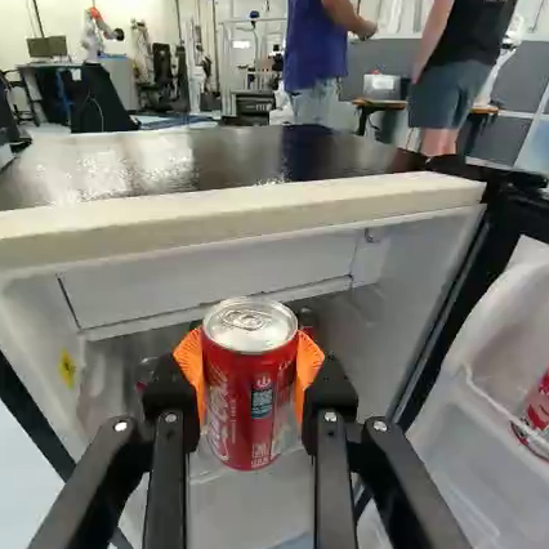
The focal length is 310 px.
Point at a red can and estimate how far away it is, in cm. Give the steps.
Location: (254, 416)
Endpoints: (250, 298), (250, 469)
Size in the image = 469 - 298 = 171 px
Real size ≈ 10.1 cm
Depth = focal length · real size / size in the image = 310 · 10.1 / 171 = 18.3 cm
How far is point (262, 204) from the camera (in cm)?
22.5
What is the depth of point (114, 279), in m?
0.295
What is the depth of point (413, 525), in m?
0.091
